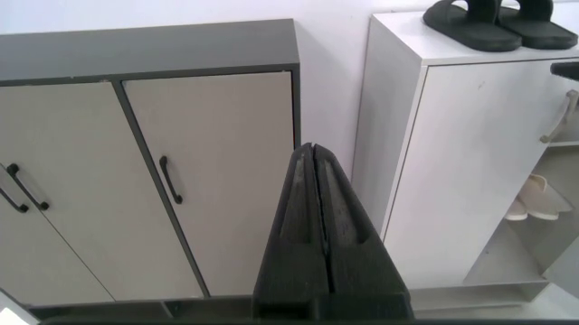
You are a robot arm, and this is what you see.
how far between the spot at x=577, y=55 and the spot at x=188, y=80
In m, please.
0.592 m
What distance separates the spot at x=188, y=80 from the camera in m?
0.460 m
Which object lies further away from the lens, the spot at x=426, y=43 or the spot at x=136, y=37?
the spot at x=136, y=37
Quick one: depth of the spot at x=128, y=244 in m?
0.680 m
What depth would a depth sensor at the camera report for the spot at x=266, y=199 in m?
0.602 m
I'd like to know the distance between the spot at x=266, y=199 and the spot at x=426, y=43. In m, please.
0.399 m
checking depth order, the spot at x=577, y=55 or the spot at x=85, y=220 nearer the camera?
the spot at x=577, y=55
